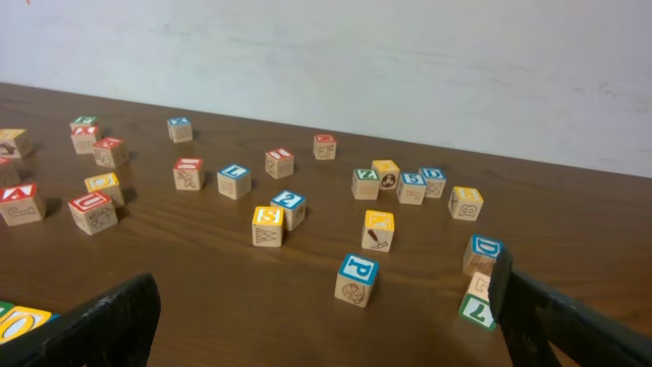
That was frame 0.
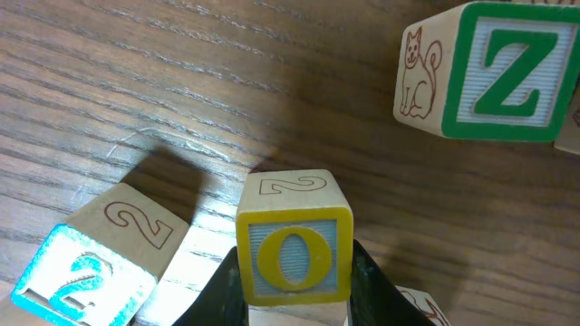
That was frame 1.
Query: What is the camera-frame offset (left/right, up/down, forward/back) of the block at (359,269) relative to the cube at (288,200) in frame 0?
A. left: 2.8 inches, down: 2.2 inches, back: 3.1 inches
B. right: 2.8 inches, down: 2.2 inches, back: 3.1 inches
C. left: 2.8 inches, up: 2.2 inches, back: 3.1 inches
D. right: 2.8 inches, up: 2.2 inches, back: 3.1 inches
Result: B
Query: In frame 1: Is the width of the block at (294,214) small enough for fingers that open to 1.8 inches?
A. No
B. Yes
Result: B
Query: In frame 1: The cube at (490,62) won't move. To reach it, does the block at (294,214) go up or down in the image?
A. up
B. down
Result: A
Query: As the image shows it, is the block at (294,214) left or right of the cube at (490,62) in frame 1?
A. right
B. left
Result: B
